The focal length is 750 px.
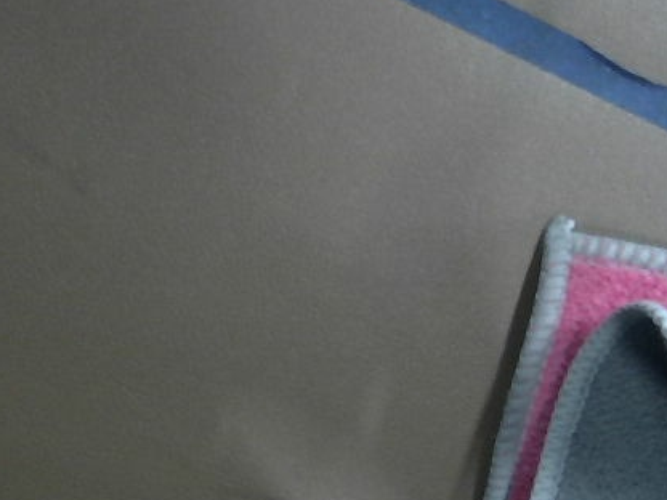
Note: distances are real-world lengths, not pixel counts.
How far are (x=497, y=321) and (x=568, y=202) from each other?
1.28 inches

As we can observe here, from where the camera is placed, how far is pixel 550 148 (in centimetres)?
16.9

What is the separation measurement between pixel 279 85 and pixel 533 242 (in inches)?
2.64

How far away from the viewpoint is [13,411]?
6.06 inches

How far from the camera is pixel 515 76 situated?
167 mm

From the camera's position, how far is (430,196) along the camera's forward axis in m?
0.165

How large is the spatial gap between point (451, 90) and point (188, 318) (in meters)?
0.075

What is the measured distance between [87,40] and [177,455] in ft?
0.284

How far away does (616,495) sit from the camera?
170 millimetres

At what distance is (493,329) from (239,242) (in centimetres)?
6.0

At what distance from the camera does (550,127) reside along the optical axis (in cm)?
16.9

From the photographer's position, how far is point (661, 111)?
0.173m

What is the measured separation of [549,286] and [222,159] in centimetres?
7.8

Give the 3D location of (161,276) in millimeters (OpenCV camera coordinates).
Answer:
(-35, 5, 157)

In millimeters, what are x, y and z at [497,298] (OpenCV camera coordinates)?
(38, 11, 168)

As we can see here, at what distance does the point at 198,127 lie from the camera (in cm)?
15.7

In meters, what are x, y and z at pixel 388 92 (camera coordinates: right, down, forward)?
(0.012, -0.035, 0.163)

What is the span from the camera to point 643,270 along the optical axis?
170 mm
